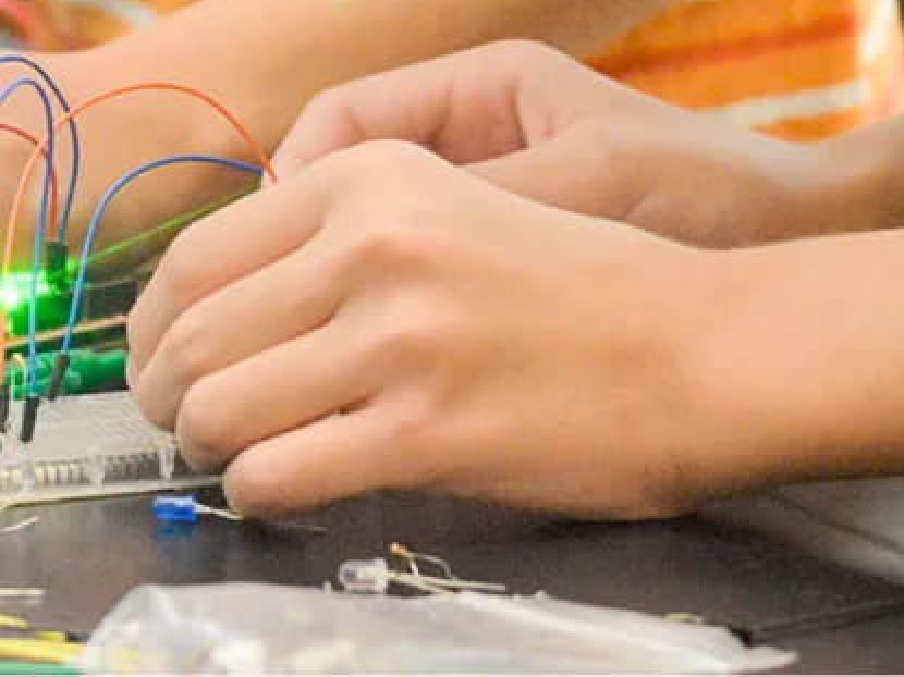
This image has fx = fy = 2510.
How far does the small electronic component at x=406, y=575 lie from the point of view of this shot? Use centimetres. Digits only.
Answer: 46.5
